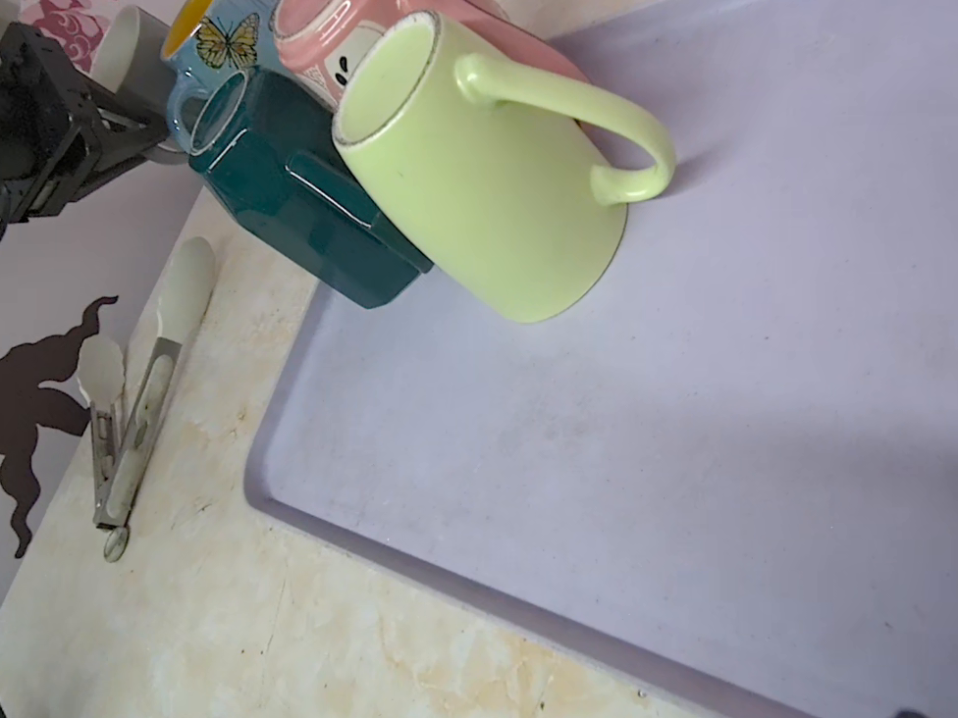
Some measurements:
To get to the tray @ (743, 477), what vertical direction in the photo does the green mug @ (461, 142) need to move in? -> down
what's the camera-frame offset from the dark mug @ (265, 158) to the tray @ (743, 477) (left/right, up/down, forward/back)? -> right 19.6 cm, down 12.6 cm, back 9.3 cm
Suppose the fingers open to 10 cm. Is the green mug @ (461, 142) too wide to slip between them? Reply YES or NO. -> NO
In the photo, is the green mug @ (461, 142) right or left of the dark mug @ (265, 158)? -> right
